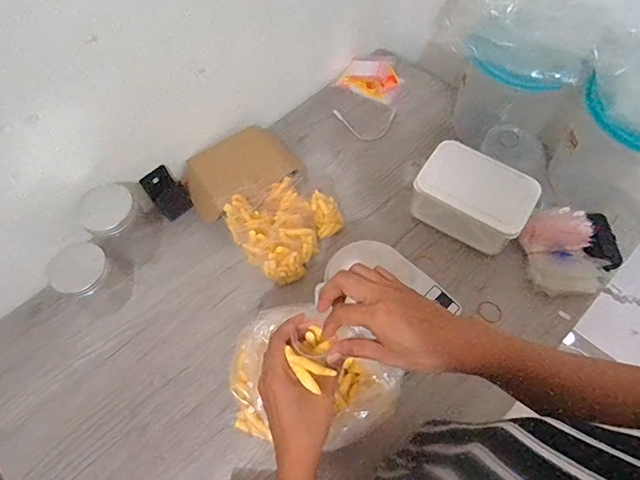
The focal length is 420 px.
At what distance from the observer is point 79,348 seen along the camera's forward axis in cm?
68.2

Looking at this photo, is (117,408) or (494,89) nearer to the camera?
(117,408)

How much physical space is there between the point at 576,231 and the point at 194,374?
2.267 feet

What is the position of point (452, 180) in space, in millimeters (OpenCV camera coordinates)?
(223, -100, 714)

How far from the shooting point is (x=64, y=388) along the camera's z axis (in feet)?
2.116

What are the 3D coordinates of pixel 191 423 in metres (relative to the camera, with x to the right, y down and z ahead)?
(-0.196, 0.279, 0.627)

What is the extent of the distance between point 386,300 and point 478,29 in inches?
22.39

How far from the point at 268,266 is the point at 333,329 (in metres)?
0.286

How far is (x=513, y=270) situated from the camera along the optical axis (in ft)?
2.363

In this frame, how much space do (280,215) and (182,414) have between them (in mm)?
352

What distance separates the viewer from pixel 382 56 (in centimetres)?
92.5

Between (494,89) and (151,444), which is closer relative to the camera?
(151,444)

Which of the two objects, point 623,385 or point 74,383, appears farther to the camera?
point 74,383

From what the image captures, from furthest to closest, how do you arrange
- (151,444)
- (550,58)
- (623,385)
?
(550,58) → (151,444) → (623,385)

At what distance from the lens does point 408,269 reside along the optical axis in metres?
0.709

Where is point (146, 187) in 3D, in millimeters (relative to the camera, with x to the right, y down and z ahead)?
(-324, -97, 777)

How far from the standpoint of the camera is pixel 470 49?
73.2 cm

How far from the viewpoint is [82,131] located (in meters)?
0.748

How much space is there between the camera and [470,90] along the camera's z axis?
0.792 metres

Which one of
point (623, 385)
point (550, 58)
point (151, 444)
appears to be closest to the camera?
point (623, 385)

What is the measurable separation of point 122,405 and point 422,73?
86.4cm

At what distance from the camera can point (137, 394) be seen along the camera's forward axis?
25.56 inches

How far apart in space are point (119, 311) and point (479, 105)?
0.753 metres
